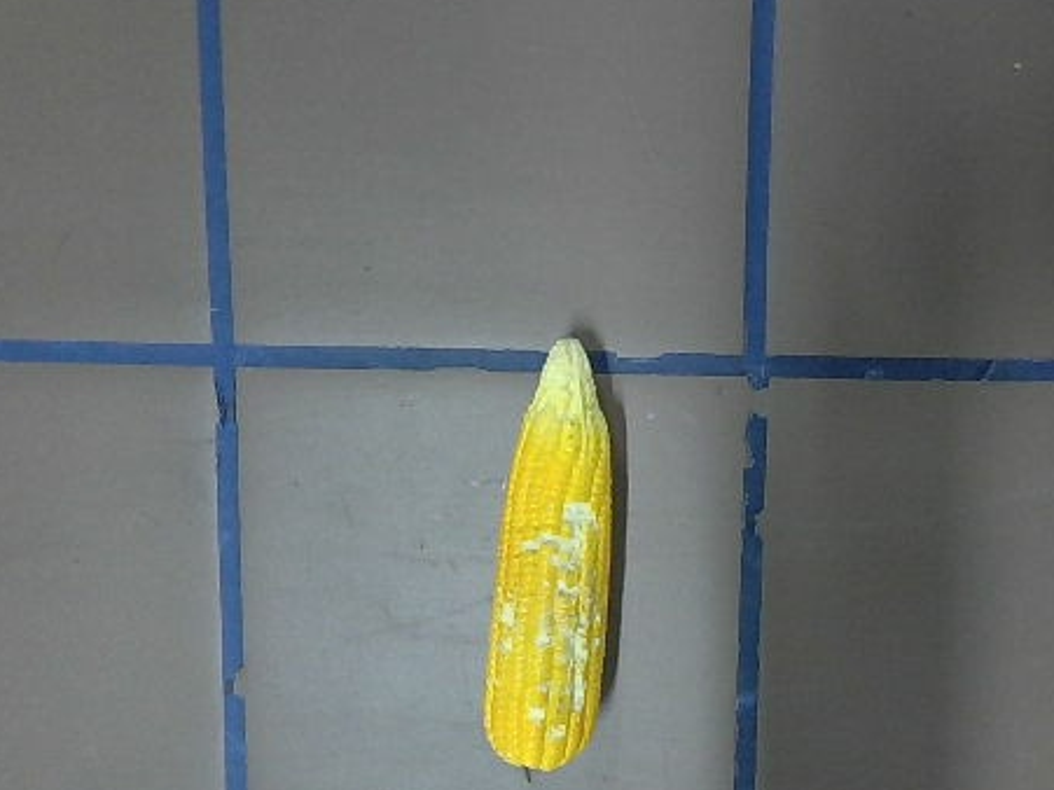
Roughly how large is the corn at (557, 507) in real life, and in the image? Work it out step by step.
Physical size: about 18.2 cm
Edges: (536, 767), (572, 339)
Size in pixels = sqrt((572 - 536)^2 + (767 - 339)^2) = 430 px
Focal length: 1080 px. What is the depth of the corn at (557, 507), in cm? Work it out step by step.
Depth = focal length * physical size / size in pixels = 1080 * 18.2 / 430 = 45.7 cm
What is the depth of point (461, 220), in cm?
47.7
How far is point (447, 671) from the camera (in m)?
0.505
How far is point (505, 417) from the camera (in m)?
0.489
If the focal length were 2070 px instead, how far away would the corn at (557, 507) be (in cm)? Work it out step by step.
Depth = focal length * physical size / size in pixels = 2070 * 18.2 / 430 = 87.6 cm
